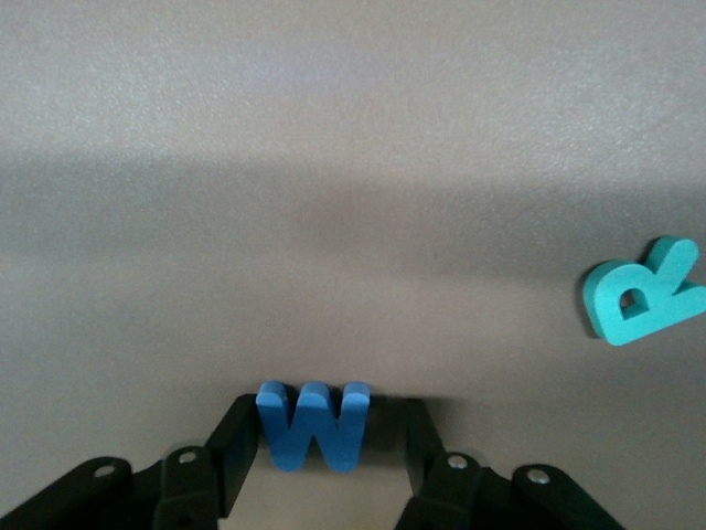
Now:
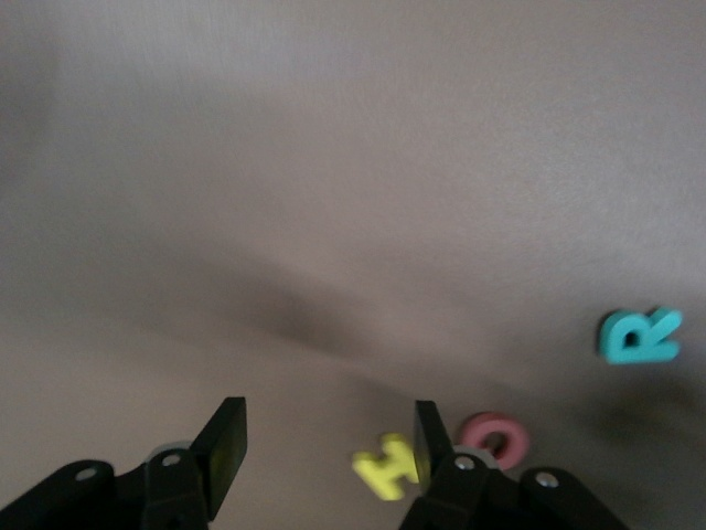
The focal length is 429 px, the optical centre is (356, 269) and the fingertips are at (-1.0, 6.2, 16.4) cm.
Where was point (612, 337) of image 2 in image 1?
[602, 306]
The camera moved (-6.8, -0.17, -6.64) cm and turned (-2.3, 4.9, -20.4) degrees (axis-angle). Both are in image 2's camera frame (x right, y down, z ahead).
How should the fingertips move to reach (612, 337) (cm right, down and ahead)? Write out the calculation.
In image 1: (602, 306)
Lens distortion: small
Corrected for the turn = (602, 306) rotated by (2.3, -4.9, 20.4) degrees = (531, 361)
Disparity in x = 531 - 612 = -81 px
Pixels from centre = 531 - 356 = 175 px
Depth = (focal length · move right - pixels from centre · move ahead) / disparity = (429 · (-6.8) - 175 · (-6.64)) / (-81) = (-2917.2 - (-1162)) / (-81) = -1755.2 / (-81) = 21.7 cm
Right of the camera ≈ 13.1 cm
Down from the camera ≈ 3.5 cm
Offset = (right, down, depth) - fingertips = (13.1, 3.5, 21.7) - (-1.0, 6.2, 16.4) = (14.1, -2.7, 5.3) cm
Between the fingers? no
